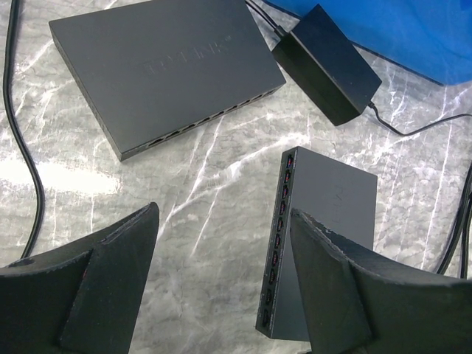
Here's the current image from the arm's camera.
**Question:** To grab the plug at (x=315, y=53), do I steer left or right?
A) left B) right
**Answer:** B

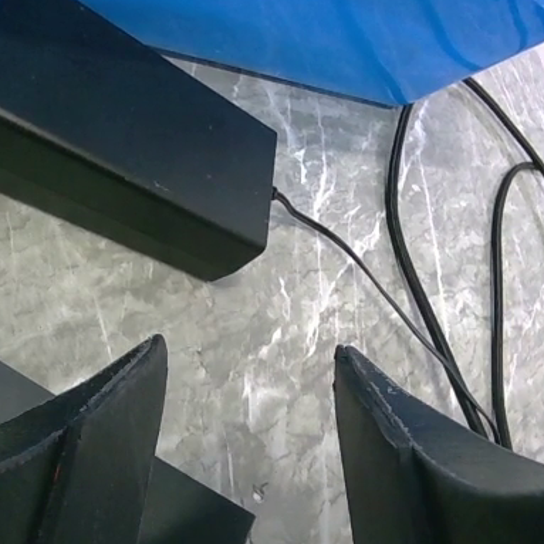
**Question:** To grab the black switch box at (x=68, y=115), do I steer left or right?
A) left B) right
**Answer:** A

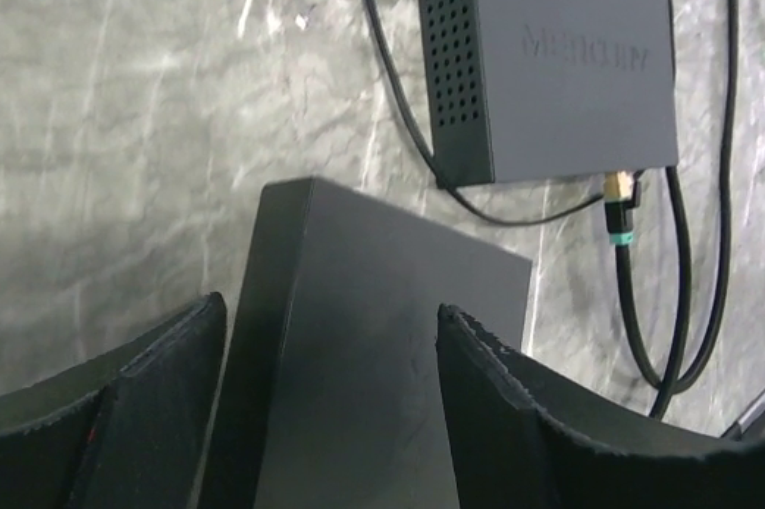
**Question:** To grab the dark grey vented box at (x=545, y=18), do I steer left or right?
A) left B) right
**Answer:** B

